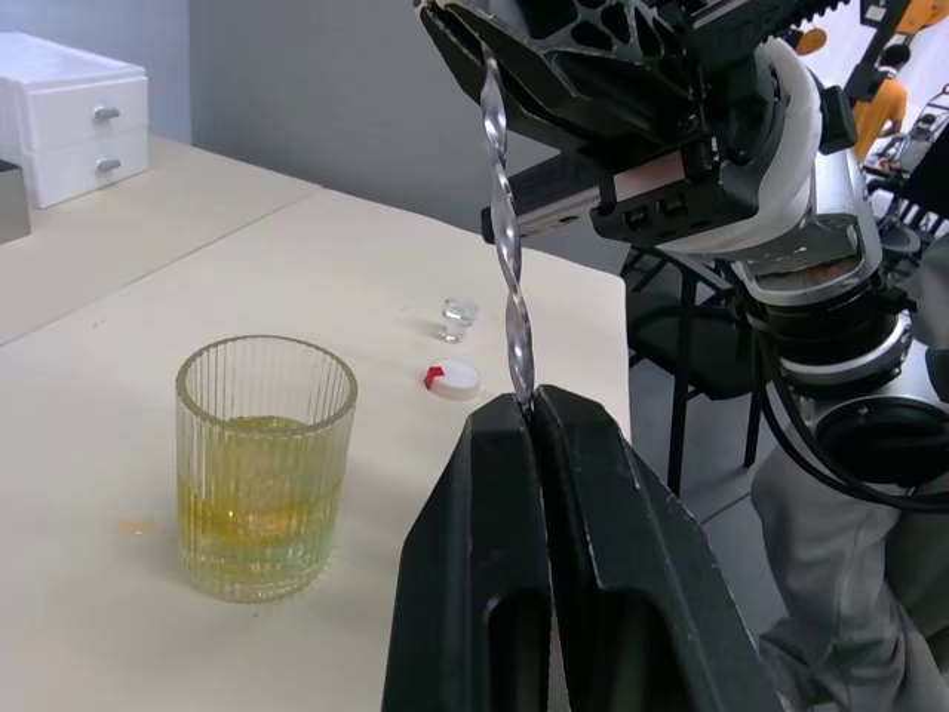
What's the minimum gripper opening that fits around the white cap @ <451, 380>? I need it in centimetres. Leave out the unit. 3.8
